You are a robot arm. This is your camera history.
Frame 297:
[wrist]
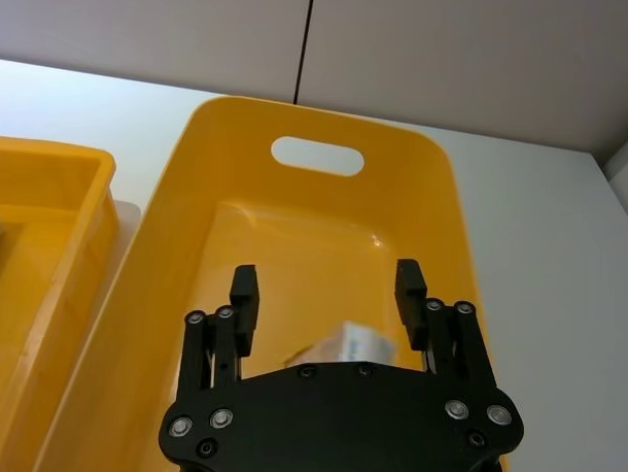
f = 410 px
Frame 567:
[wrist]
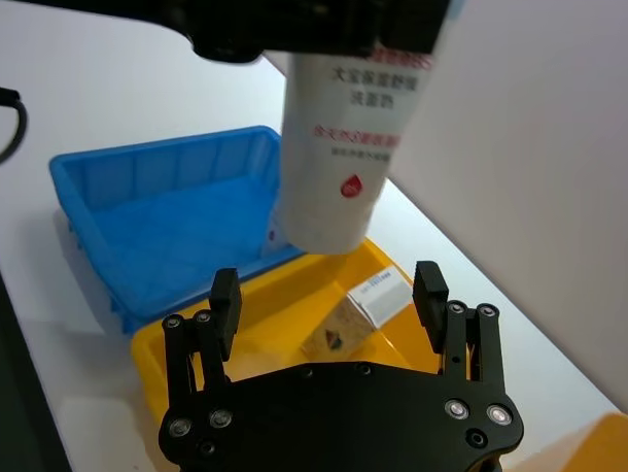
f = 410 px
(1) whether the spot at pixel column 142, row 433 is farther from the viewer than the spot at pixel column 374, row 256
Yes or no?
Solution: no
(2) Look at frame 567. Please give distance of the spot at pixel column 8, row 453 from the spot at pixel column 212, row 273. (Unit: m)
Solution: ~0.763 metres
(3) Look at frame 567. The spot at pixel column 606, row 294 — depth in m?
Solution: ~0.459 metres
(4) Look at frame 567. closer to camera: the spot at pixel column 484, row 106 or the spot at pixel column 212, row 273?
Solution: the spot at pixel column 212, row 273
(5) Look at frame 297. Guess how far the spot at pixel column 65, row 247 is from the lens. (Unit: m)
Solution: ~0.254 metres
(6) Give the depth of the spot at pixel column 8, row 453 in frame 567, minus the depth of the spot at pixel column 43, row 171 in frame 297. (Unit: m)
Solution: 0.491 metres
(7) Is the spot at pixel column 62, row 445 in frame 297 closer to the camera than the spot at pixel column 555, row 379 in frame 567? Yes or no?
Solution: yes
